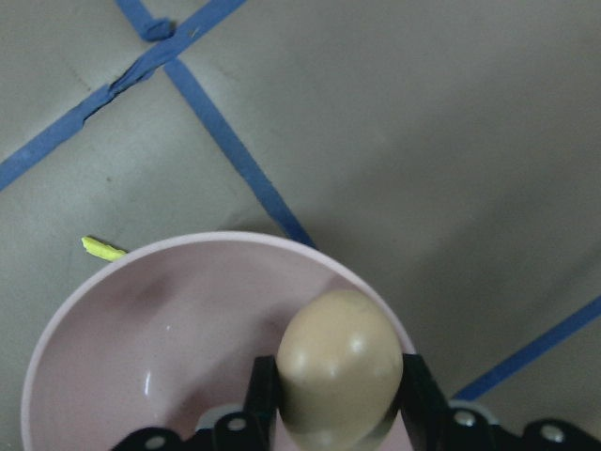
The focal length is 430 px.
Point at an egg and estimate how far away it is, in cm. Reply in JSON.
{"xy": [339, 361], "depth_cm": 14.4}
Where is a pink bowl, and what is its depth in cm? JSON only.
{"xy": [153, 345], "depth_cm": 22.1}
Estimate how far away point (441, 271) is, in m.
0.24
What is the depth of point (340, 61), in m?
0.22
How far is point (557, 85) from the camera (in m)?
0.23
